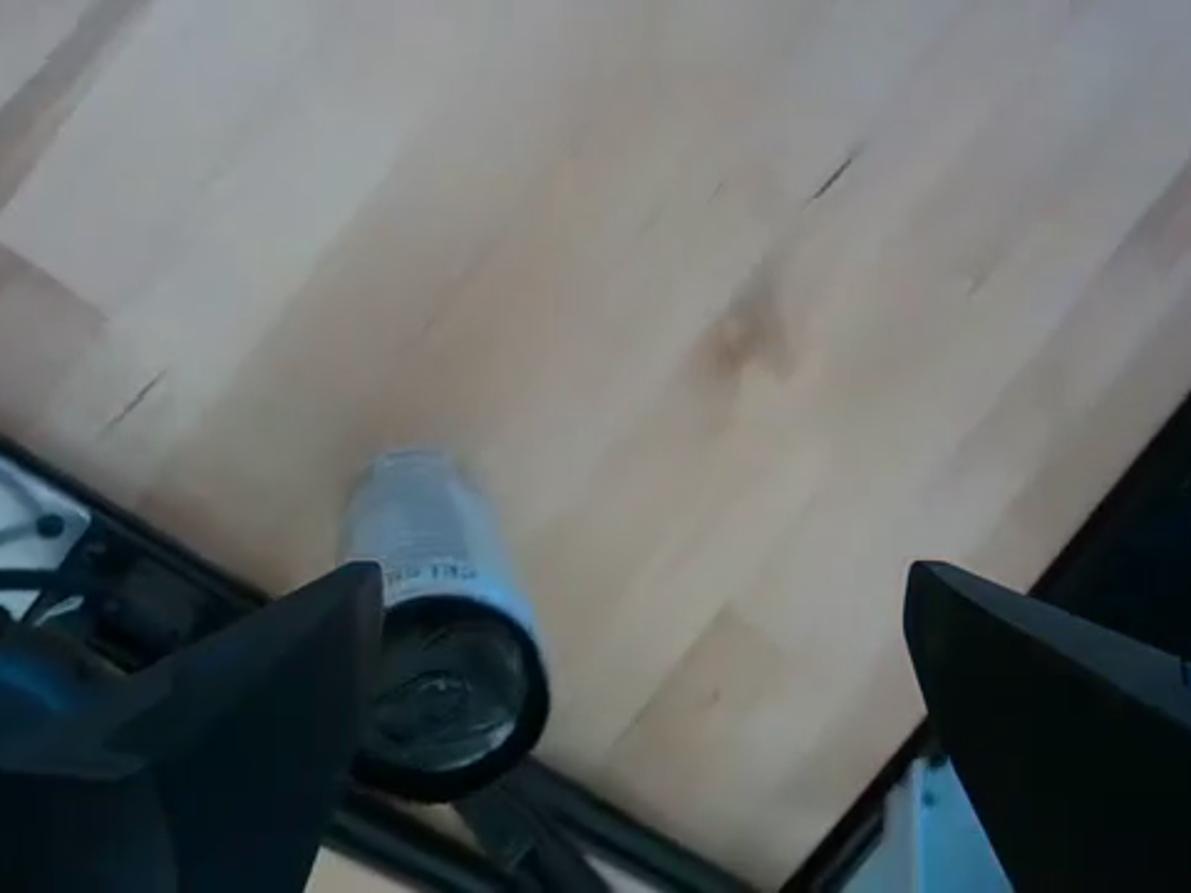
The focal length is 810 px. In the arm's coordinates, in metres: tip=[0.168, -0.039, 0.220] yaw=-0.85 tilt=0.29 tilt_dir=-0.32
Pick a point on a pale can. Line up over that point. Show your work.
Pale can: pixel (425, 551)
Going straight down, the gripper lands at: (446, 392)
Gap right in the image ≈ -0.020 m
Gap up in the image ≈ -0.026 m
Image right, in the arm's axes = (cos(yaw), sin(yaw)) = (cos(-0.85), sin(-0.85)) = (0.660, -0.751)
Image up, in the arm's axes = (-sin(yaw), cos(yaw)) = (0.751, 0.660)
Move = gap right × image right + gap up × image up = -0.020 × (0.660, -0.751) + (-0.026) × (0.751, 0.660) = (-0.033, -0.002) m
New position = tip + move = (0.168, -0.039) + (-0.033, -0.002) = (0.135, -0.041) m
Length of the move = √((-0.033)² + (-0.002)²) = 0.033 m
Already lined up (within 0.02 m)? 0.033 ≥ 0.02, so no
